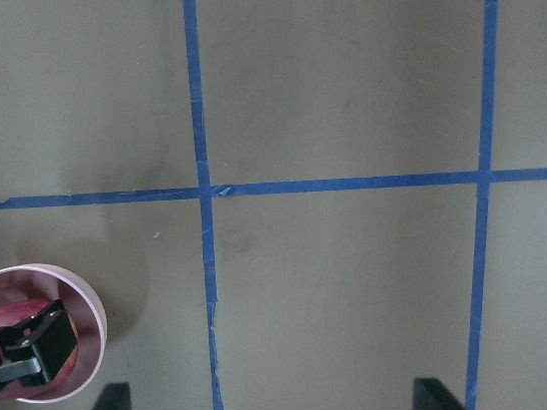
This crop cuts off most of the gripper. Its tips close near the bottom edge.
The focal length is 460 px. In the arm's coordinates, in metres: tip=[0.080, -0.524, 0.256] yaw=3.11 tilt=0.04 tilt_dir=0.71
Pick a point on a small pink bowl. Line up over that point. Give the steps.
Small pink bowl: at (34, 280)
Spot straight below the gripper: (259, 254)
Gap right in the picture ≈ -0.193 m
Gap up in the picture ≈ -0.017 m
Picture right, in the arm's axes = (cos(yaw), sin(yaw)) = (cos(3.11), sin(3.11)) = (-1.000, 0.032)
Picture up, in the arm's axes = (-sin(yaw), cos(yaw)) = (-0.032, -1.000)
Move = gap right × picture right + gap up × picture up = -0.193 × (-1.000, 0.032) + (-0.017) × (-0.032, -1.000) = (0.194, 0.011) m
Goal = tip + move = (0.080, -0.524) + (0.194, 0.011) = (0.274, -0.513) m
Length of the move = √(0.194² + 0.011²) = 0.194 m
Already lined up (within 0.02 m)? 0.194 ≥ 0.02, so no
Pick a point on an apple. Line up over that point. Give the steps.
Apple: at (11, 313)
Spot straight below the gripper: (259, 254)
Gap right in the picture ≈ -0.192 m
Gap up in the picture ≈ -0.032 m
Picture right, in the arm's axes = (cos(yaw), sin(yaw)) = (cos(3.11), sin(3.11)) = (-1.000, 0.032)
Picture up, in the arm's axes = (-sin(yaw), cos(yaw)) = (-0.032, -1.000)
Move = gap right × picture right + gap up × picture up = -0.192 × (-1.000, 0.032) + (-0.032) × (-0.032, -1.000) = (0.193, 0.026) m
Goal = tip + move = (0.080, -0.524) + (0.193, 0.026) = (0.273, -0.498) m
Length of the move = √(0.193² + 0.026²) = 0.195 m
Already lined up (within 0.02 m)? 0.195 ≥ 0.02, so no
